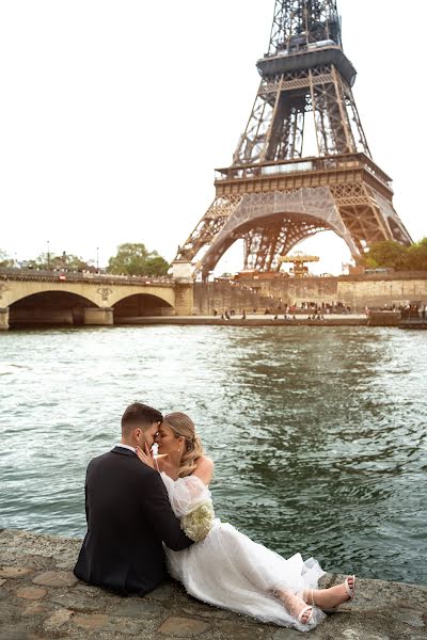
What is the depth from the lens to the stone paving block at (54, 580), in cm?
492.6
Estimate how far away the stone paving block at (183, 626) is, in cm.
422.7
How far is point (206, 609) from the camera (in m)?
4.469
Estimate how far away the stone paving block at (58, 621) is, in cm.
427.3
